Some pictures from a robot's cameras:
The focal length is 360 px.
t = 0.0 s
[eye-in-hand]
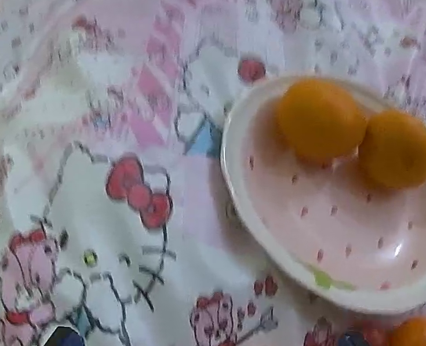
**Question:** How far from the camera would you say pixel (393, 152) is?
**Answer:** Looks like 235 mm.

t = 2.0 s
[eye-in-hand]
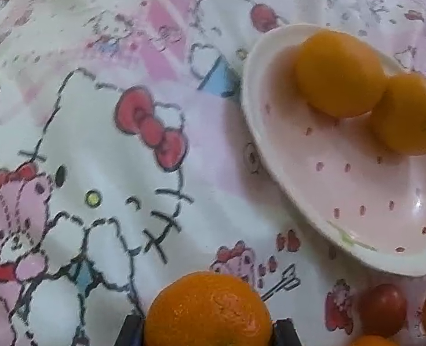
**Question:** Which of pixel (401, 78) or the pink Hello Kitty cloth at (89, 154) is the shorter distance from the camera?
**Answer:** The pink Hello Kitty cloth at (89, 154), it seems.

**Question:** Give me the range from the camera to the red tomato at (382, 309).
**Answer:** 172 mm.

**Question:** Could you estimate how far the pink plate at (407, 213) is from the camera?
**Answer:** The camera is 236 mm from the pink plate at (407, 213).

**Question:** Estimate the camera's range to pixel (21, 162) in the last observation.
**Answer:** Approximately 151 mm.

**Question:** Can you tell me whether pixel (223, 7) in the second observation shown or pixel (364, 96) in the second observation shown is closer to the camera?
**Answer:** The closer one is pixel (364, 96) in the second observation shown.

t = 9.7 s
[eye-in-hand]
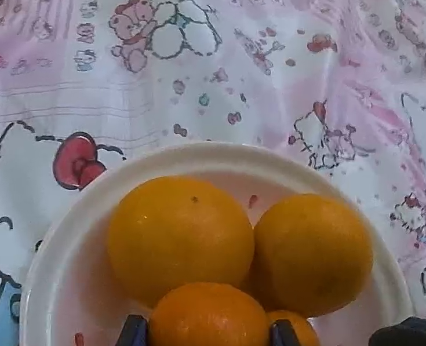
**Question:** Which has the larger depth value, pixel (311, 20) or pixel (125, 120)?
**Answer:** Pixel (311, 20).

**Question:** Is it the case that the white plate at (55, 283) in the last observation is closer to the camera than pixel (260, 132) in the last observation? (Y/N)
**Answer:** Y

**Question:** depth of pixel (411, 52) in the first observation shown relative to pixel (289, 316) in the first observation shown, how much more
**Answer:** I'd say 166 mm.

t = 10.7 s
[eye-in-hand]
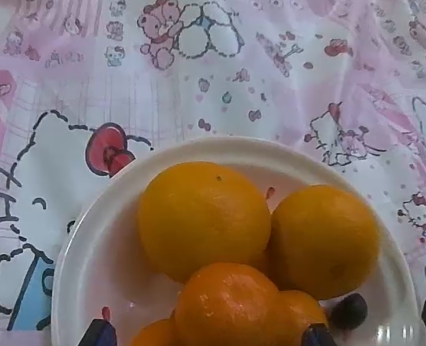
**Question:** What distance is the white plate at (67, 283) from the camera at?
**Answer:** I'd estimate 149 mm.

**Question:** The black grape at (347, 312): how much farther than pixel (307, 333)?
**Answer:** 72 mm more distance.

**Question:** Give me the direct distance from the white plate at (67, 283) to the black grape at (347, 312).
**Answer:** Roughly 149 mm in a straight line.

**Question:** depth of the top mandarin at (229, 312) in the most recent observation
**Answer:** About 121 mm from the camera.

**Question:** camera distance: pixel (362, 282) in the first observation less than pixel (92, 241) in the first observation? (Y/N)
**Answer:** N

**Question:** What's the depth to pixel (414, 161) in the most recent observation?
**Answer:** I'd say 256 mm.

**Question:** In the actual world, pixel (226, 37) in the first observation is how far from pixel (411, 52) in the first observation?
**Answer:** Close to 224 mm.

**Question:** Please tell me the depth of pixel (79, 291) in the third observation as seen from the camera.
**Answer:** About 149 mm from the camera.

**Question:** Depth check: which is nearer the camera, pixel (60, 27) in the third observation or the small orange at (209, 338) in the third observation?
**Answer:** It's the small orange at (209, 338) in the third observation.

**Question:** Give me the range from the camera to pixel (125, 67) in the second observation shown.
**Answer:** Roughly 184 mm.

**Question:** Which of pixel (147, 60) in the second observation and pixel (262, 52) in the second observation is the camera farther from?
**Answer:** Pixel (262, 52) in the second observation, I'd say.

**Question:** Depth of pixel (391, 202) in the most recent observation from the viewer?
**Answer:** It's 236 mm away.

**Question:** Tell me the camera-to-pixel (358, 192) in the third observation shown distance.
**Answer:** The camera is 231 mm from pixel (358, 192) in the third observation shown.

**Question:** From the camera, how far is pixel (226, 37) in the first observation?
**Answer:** Maybe 317 mm.

